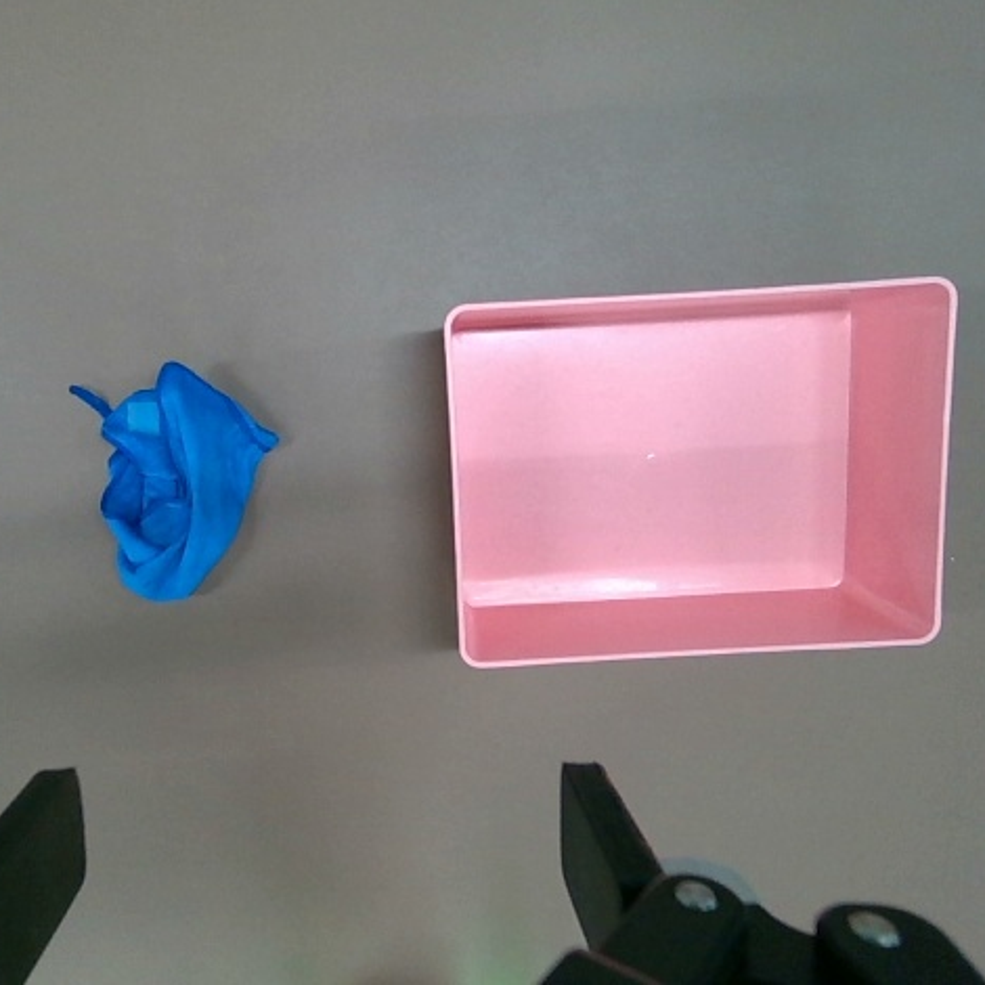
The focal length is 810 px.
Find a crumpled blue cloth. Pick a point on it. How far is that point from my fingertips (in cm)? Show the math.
Where the fingertips would meet: at (322, 780), depth ≈ 16.4 cm
Crumpled blue cloth: at (179, 510), depth ≈ 61.6 cm
Forward = object depth - fingertip depth = 61.6 - 16.4 = 45.2 cm
Right of the fingertips ≈ -13.9 cm
Down from the fingertips ≈ -4.1 cm
Distance = √(forward² + right² + down²) = √(45.2² + (-13.9)² + (-4.1)²) = 47.5 cm
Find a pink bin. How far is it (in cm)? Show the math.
Location: (665, 621)
Edge pixels: (453, 486), (945, 460)
Size in pixels = √((945 - 453)² + (486 - 460)²) = 493 px
Actual size ≈ 33.1 cm
Depth = focal length × actual size / size in pixels = 810 × 33.1 / 493 = 54.4 cm
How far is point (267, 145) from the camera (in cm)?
59.7
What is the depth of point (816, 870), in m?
0.676
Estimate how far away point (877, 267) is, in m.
0.598
